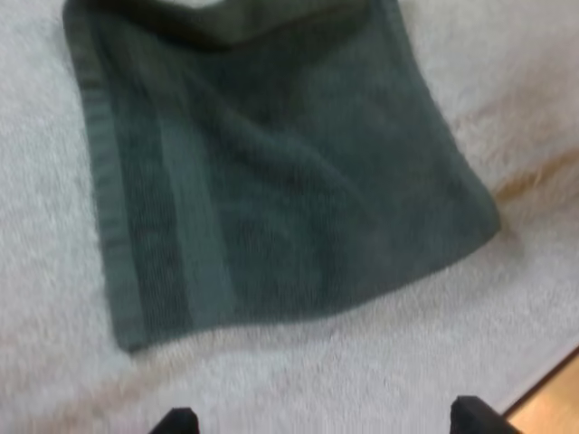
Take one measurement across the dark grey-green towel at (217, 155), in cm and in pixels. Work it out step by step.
Real span ≈ 26.2 cm
Edge pixels: (93, 176), (442, 120)
Span in the image = sqrt((442 - 93)^2 + (176 - 120)^2) = 353 px
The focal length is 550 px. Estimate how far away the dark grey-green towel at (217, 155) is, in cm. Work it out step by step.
Distance = focal length * real span / span in the image = 550 * 26.2 / 353 = 40.8 cm
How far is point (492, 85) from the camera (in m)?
0.46
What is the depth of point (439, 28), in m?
0.46
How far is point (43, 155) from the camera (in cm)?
33.6
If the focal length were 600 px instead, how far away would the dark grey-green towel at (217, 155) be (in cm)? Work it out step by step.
Distance = focal length * real span / span in the image = 600 * 26.2 / 353 = 44.5 cm
